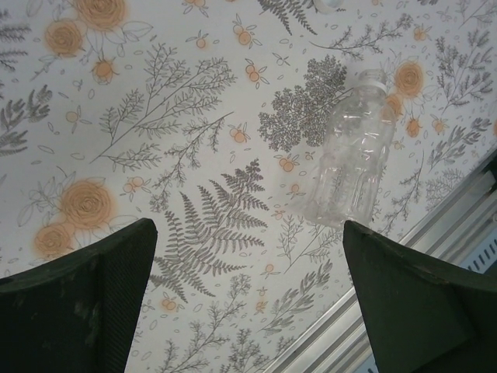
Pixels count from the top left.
The gripper's remaining advance to be level with the bottle @ (361,124) is 175 millimeters.
In this image, the bottle @ (361,124) sits on the gripper's right.
